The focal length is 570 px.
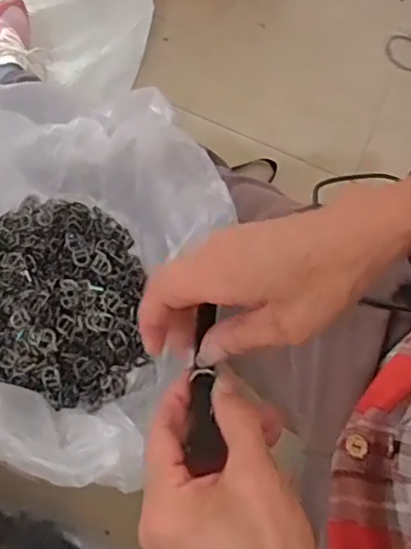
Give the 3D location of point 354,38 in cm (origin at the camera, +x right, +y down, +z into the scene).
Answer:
(27.3, -43.2, 101.5)

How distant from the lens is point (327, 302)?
29.4 centimetres

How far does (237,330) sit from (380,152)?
30.03 inches

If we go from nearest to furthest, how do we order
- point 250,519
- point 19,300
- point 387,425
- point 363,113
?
point 250,519
point 387,425
point 19,300
point 363,113

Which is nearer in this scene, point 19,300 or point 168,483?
point 168,483

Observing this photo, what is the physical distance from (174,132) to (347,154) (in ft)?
1.876

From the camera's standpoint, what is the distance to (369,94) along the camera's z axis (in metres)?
1.004

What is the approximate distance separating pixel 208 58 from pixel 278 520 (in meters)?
0.848

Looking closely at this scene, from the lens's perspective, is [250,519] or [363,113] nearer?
[250,519]

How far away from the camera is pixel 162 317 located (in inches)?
12.00

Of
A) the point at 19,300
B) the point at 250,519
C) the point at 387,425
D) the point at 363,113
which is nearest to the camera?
the point at 250,519

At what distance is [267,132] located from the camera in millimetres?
942

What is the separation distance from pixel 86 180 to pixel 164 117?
17.2cm

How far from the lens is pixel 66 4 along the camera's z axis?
2.906 feet

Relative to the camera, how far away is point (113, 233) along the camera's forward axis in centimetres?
59.8

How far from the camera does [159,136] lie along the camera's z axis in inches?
18.75

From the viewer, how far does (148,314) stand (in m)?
0.301

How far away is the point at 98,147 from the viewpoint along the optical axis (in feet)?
1.789

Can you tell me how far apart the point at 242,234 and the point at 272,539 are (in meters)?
0.131

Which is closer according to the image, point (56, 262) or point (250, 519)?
point (250, 519)

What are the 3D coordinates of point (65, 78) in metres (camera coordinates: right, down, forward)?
(-0.230, -0.321, 0.878)

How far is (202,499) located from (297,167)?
703 millimetres

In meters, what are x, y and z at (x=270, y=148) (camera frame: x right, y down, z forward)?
(0.105, -0.208, 0.925)
